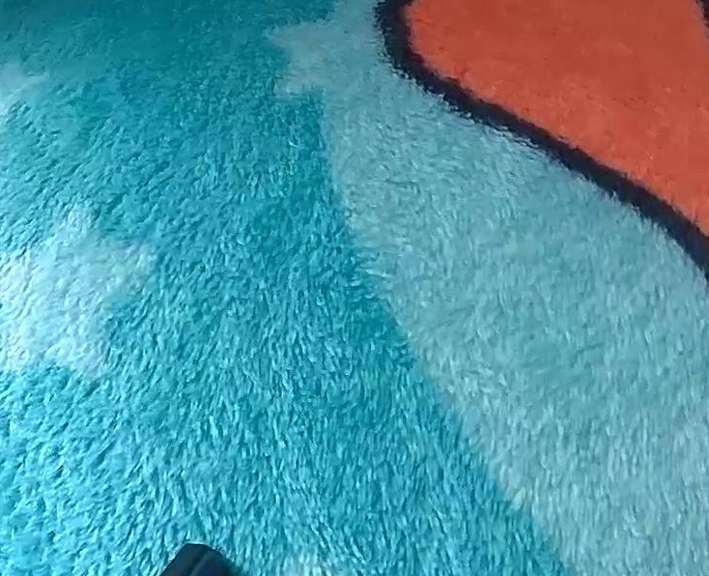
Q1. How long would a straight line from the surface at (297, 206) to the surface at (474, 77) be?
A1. Roughly 2.3 inches.

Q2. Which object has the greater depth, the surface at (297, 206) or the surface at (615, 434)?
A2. It's the surface at (297, 206).

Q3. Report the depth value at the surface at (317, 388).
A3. Around 4.7 inches.

